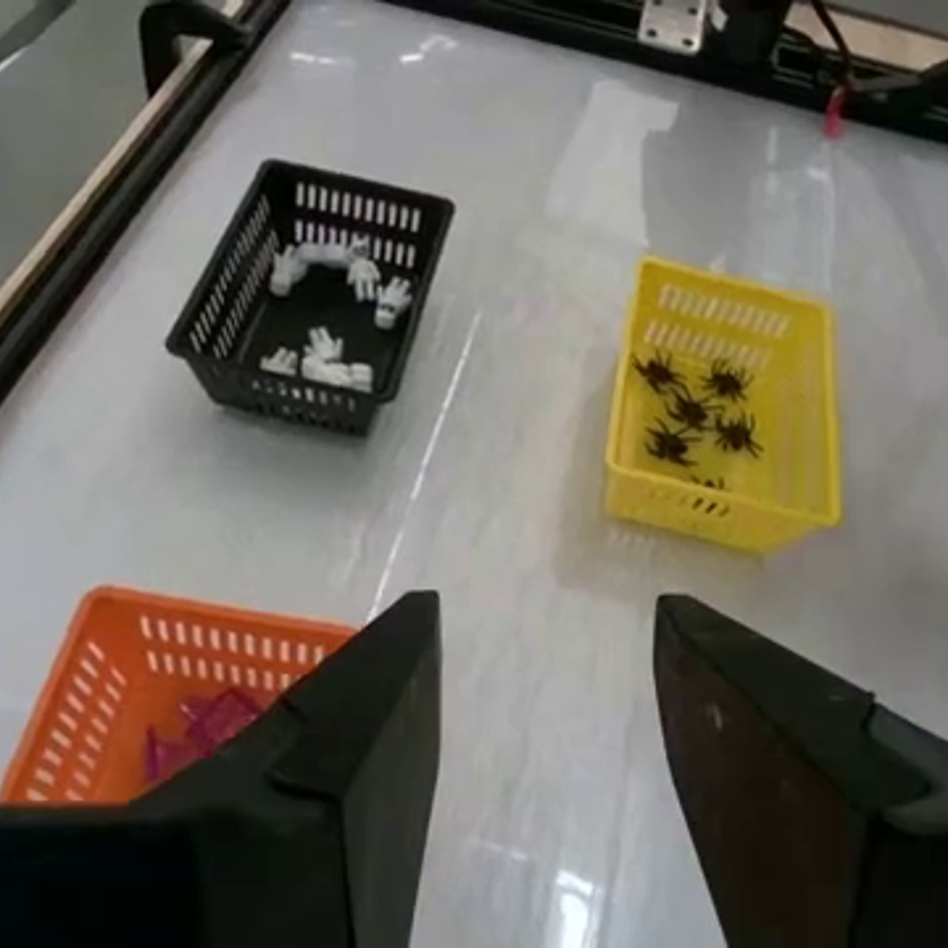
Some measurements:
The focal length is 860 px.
Please give the three-axis offset from the jaws to the orange basket near 159,649.
Answer:
Left 14.1 cm, down 12.9 cm, forward 21.0 cm.
gap between jaw tips and the black basket near 304,201?
Answer:
About 44.3 cm.
Measured only along the gripper's pointing direction, how far away from the fingertips is the yellow basket near 709,317?
Answer:
About 40.1 cm.
Along the approach direction, how far must the gripper still advance to reach the black spider near 738,430?
Answer:
About 36.9 cm.
